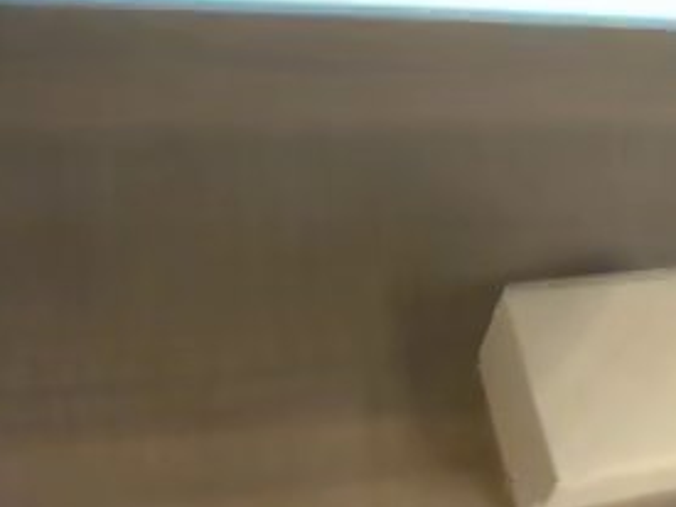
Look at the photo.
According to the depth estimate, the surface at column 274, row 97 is 737 millimeters from the camera.
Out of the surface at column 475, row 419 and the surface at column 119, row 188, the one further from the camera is the surface at column 119, row 188.
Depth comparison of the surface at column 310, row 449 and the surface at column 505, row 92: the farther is the surface at column 505, row 92.
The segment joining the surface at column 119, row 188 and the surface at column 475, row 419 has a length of 331 millimeters.
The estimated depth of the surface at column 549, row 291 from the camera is 518 millimeters.
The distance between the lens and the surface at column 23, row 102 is 718 millimeters.
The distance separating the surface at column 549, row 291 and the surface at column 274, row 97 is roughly 333 millimeters.
